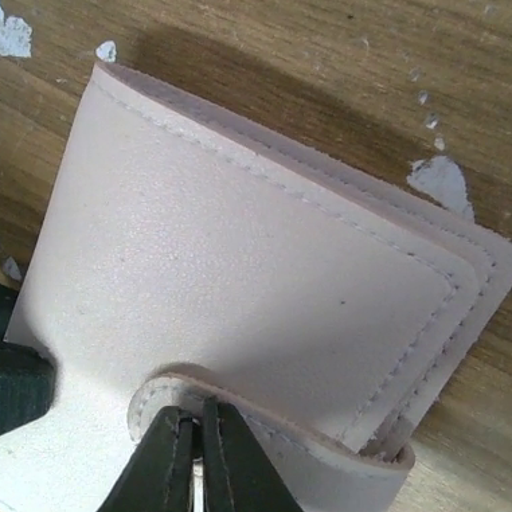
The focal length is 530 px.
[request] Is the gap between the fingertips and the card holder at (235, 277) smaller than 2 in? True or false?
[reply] true
